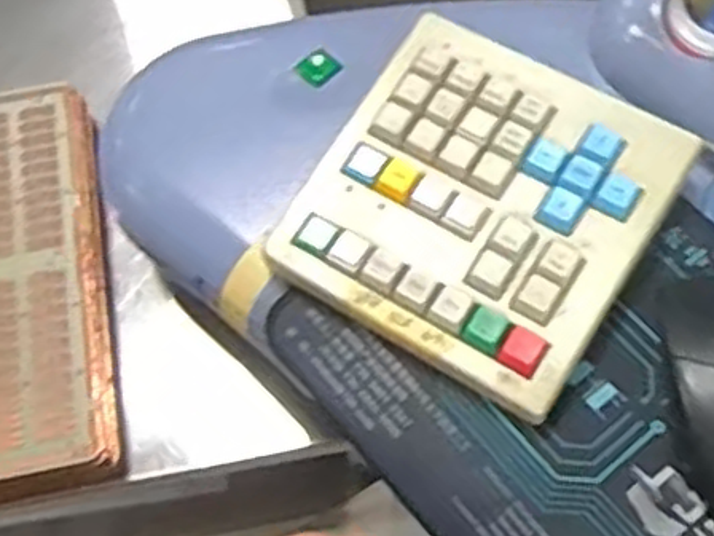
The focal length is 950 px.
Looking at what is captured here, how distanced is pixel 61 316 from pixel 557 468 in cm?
29.9

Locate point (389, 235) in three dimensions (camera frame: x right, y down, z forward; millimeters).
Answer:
(16, -16, 458)

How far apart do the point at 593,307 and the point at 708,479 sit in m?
0.090

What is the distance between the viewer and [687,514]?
0.417m

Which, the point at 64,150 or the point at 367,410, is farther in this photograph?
the point at 64,150

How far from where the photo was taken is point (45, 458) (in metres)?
0.530

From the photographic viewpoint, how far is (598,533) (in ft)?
1.361

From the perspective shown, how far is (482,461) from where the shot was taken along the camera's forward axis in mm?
436

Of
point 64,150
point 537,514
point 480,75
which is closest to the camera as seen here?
point 537,514

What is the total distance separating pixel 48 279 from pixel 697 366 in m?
0.369

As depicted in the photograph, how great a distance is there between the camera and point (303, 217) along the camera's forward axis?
0.472 metres

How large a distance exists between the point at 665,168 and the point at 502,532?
186 mm

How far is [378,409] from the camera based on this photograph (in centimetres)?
45.5

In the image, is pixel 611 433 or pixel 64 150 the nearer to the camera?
pixel 611 433

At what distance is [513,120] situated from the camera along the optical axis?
0.468 meters

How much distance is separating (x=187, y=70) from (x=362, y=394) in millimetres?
222

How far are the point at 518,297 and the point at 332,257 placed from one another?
0.091 m

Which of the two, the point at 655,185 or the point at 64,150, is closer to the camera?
the point at 655,185

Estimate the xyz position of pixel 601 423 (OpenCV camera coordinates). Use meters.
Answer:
(0.113, 0.072, 0.438)

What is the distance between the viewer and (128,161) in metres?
0.574

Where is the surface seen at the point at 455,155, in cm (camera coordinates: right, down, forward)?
(4.8, -5.5, 46.7)

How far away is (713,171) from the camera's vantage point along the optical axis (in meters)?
0.483

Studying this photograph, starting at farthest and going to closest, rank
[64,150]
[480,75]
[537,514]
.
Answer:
[64,150]
[480,75]
[537,514]
